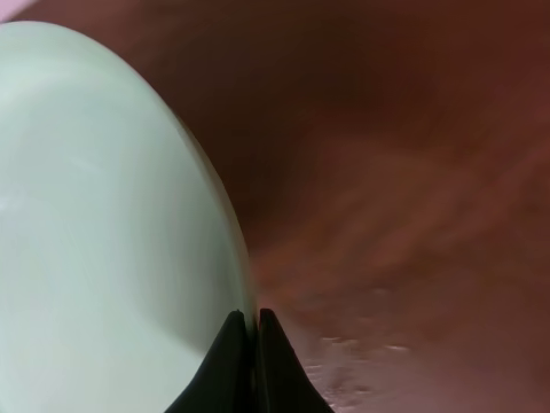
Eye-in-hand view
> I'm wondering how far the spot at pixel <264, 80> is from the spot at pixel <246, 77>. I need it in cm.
1.4
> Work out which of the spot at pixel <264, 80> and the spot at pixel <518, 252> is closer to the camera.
spot at pixel <518, 252>
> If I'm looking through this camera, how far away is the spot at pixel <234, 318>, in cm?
8.4
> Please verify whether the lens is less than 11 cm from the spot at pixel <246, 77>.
no
